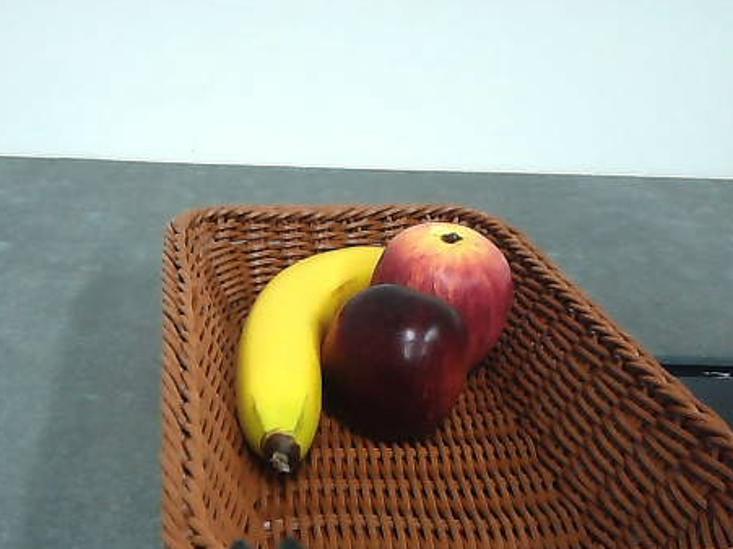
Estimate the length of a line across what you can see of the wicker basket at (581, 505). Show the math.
True size ≈ 19.7 cm
Opposite edges: (163, 427), (728, 427)
Size in the image = 728 − 163 = 565 px
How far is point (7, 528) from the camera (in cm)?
29.5
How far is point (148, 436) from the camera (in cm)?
35.0
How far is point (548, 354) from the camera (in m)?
0.348
